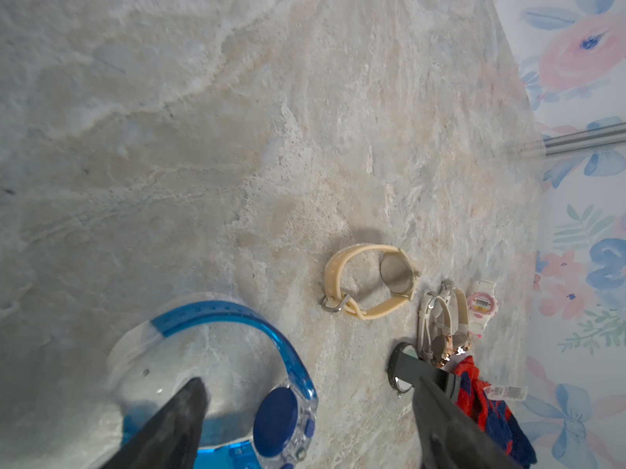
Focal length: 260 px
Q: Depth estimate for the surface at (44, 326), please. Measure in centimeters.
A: About 9.2cm.
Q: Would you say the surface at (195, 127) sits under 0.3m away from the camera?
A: Yes.
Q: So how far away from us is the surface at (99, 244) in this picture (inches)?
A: About 4.0in.
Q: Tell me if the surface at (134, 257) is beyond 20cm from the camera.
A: No.
